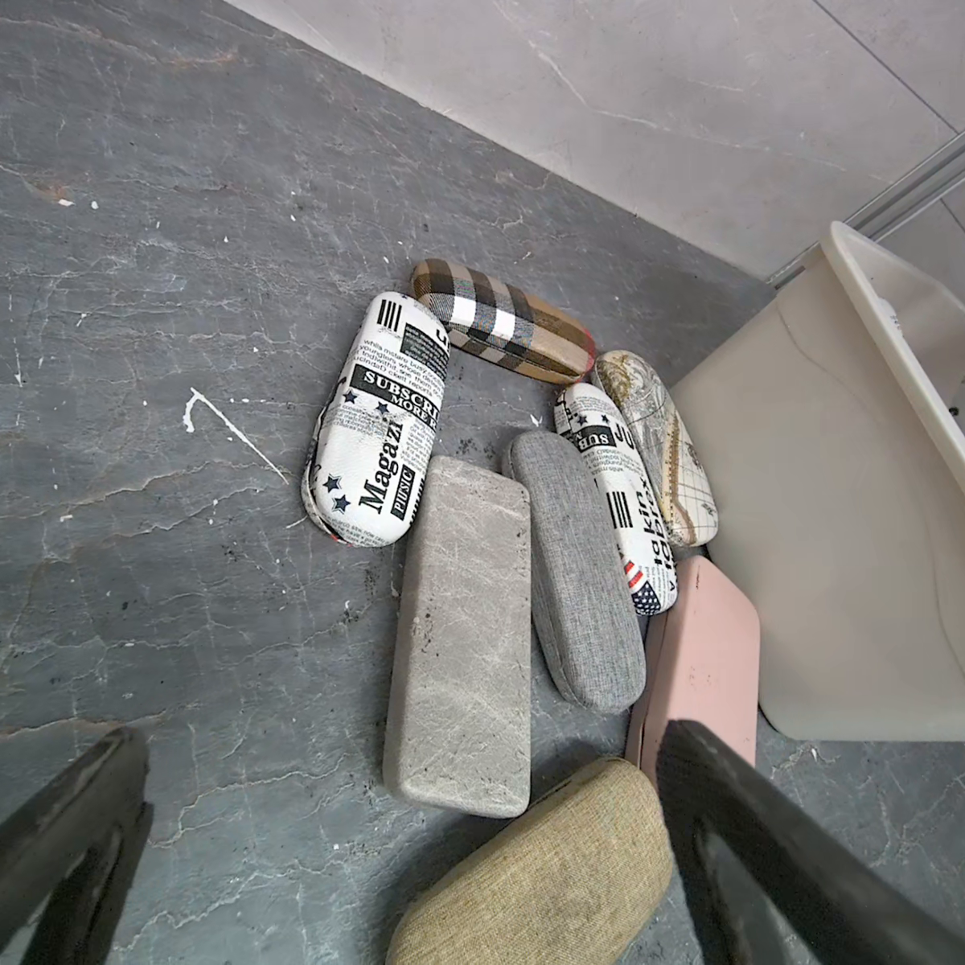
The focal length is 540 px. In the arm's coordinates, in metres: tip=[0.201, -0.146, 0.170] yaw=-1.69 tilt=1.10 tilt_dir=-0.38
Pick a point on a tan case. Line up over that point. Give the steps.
Tan case: pixel (539, 859)
Spot straight below the gripper: (225, 800)
Gap right in the image ≈ 0.129 m
Gap up in the image ≈ -0.020 m
Image right, in the arm's axes = (cos(yaw), sin(yaw)) = (cos(-1.69), sin(-1.69)) = (-0.119, -0.993)
Image up, in the arm's axes = (-sin(yaw), cos(yaw)) = (0.993, -0.119)
Move = gap right × image right + gap up × image up = 0.129 × (-0.119, -0.993) + (-0.020) × (0.993, -0.119) = (-0.035, -0.126) m
Goal = tip + move = (0.201, -0.146) + (-0.035, -0.126) = (0.166, -0.272) m
Length of the move = √((-0.035)² + (-0.126)²) = 0.131 m
Lined up before the move (within 0.02 m)? 0.131 ≥ 0.02, so no
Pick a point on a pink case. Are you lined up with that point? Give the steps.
Pink case: pixel (707, 652)
Spot straight below the gripper: (225, 800)
Gap right in the image ≈ 0.276 m
Gap up in the image ≈ 0.077 m
Image right, in the arm's axes = (cos(yaw), sin(yaw)) = (cos(-1.69), sin(-1.69)) = (-0.119, -0.993)
Image up, in the arm's axes = (-sin(yaw), cos(yaw)) = (0.993, -0.119)
Move = gap right × image right + gap up × image up = 0.276 × (-0.119, -0.993) + 0.077 × (0.993, -0.119) = (0.044, -0.283) m
Goal = tip + move = (0.201, -0.146) + (0.044, -0.283) = (0.245, -0.429) m
Length of the move = √(0.044² + (-0.283)²) = 0.286 m
Lined up (within 0.02 m)? 0.286 ≥ 0.02, so no
